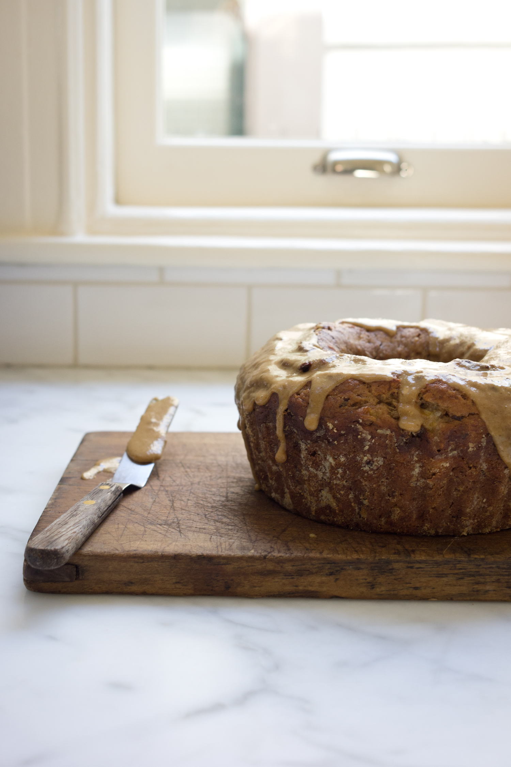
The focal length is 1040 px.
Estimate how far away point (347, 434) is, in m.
0.75
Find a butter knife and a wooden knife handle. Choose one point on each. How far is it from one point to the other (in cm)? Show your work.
Butter knife: at (106, 492), depth ≈ 77.5 cm
Wooden knife handle: at (72, 528), depth ≈ 72.1 cm
Gap across the image ≈ 2.5 cm
Depth gap = 77.5 - 72.1 = 5.4 cm
Straight-line distance = √(gap across the image² + depth gap²) = √(2.5² + 5.4²) = 6.0 cm
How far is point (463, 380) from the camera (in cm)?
75.4
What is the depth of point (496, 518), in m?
0.76
